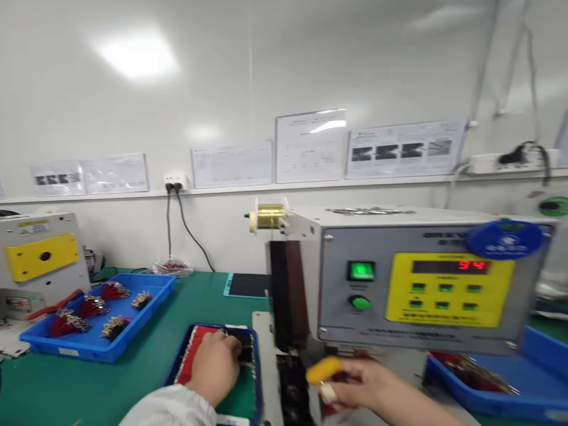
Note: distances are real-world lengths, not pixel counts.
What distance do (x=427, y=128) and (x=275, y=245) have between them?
2.551ft

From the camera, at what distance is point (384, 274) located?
26.7cm

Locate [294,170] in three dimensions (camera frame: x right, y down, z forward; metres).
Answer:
(0.028, -0.200, 0.785)

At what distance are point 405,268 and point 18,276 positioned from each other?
69.4cm

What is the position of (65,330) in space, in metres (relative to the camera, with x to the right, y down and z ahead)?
(-0.508, 0.385, 0.319)

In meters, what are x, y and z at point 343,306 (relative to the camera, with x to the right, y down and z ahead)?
(0.062, 0.143, 0.267)

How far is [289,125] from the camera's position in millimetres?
748

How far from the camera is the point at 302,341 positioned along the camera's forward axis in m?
0.300

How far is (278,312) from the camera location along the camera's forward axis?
0.302m

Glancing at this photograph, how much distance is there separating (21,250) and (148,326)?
403mm

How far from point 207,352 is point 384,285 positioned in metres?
0.327

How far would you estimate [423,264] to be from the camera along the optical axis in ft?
0.896

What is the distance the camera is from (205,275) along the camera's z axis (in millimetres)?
790

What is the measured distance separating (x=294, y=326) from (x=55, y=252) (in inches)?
23.16

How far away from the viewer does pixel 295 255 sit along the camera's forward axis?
32.7 centimetres

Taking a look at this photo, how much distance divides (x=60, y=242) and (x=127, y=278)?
32.4cm

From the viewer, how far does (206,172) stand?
756 mm

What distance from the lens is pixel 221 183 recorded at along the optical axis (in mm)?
757
